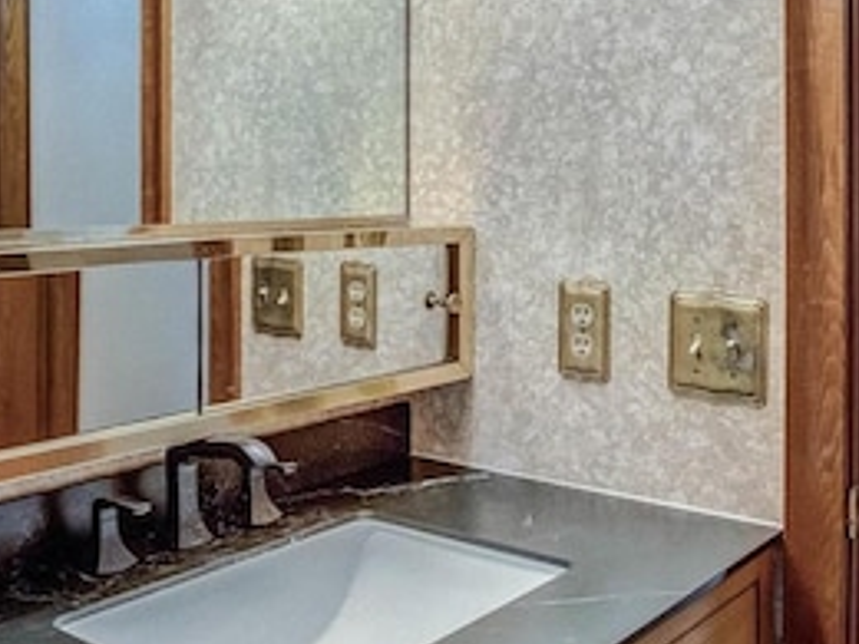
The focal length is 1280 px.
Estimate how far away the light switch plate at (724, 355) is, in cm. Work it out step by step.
Edge pixels: (716, 292), (716, 398)
Actual size: about 12.2 cm
Size in pixels = 398 - 292 = 106 px
Depth = focal length * actual size / size in pixels = 1280 * 12.2 / 106 = 147.3 cm
